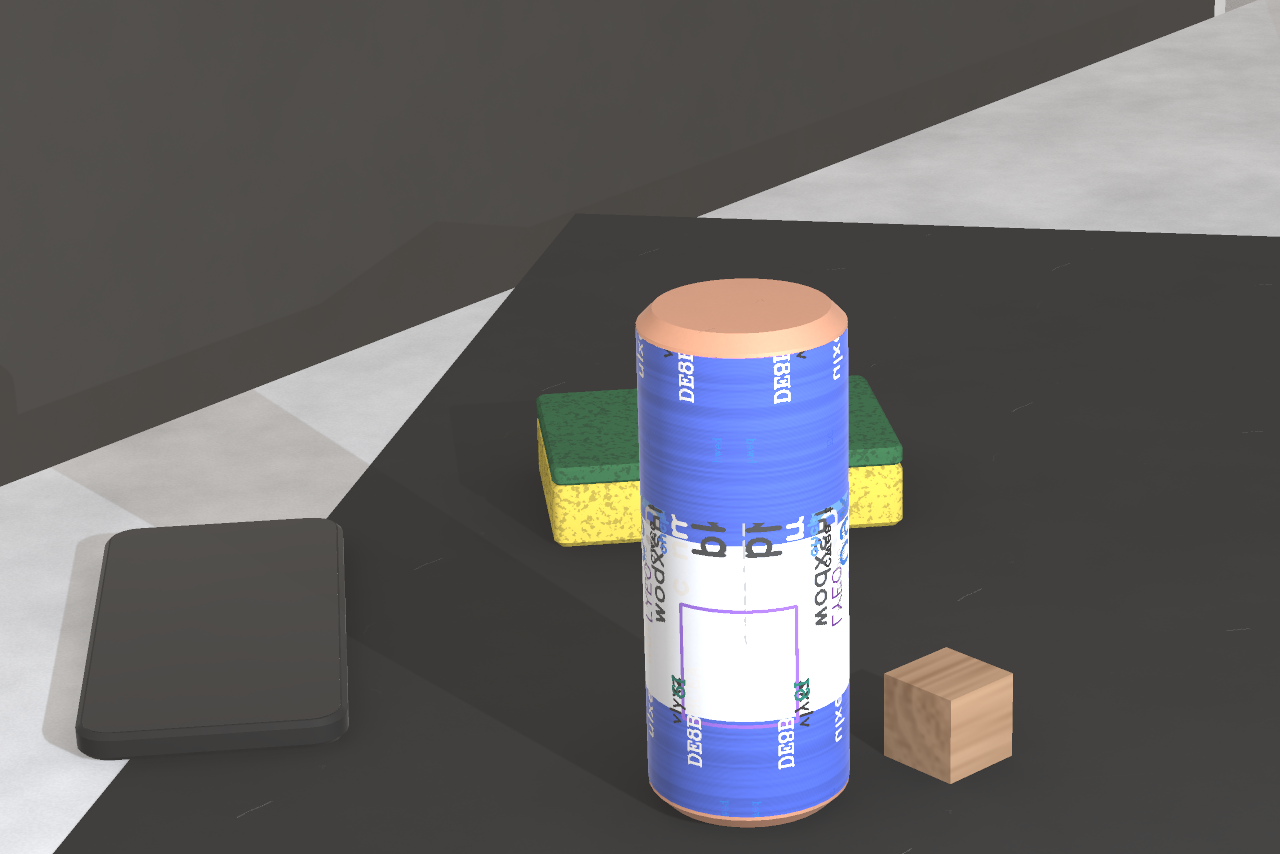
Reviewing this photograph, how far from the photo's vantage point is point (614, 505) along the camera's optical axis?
0.973 metres

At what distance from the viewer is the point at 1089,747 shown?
0.833m

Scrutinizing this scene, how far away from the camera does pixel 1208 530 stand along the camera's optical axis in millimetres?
977

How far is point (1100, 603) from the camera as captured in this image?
925 mm

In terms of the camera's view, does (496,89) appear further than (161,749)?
Yes

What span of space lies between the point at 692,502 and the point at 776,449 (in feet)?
0.084

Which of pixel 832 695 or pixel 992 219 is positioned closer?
pixel 832 695

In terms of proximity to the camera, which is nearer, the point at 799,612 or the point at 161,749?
the point at 799,612

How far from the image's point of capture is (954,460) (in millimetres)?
1041

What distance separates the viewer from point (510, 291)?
1234 millimetres

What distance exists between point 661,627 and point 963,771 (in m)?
0.096

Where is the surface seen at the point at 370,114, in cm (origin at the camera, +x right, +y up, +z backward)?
(-13.3, 15.4, -152.0)

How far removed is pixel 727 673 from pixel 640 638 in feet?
0.443

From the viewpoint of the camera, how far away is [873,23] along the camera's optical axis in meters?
1.855

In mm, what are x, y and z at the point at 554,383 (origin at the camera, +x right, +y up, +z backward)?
(-31, 16, -1127)

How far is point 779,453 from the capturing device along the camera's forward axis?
757 mm

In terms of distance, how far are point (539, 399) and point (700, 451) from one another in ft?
0.906
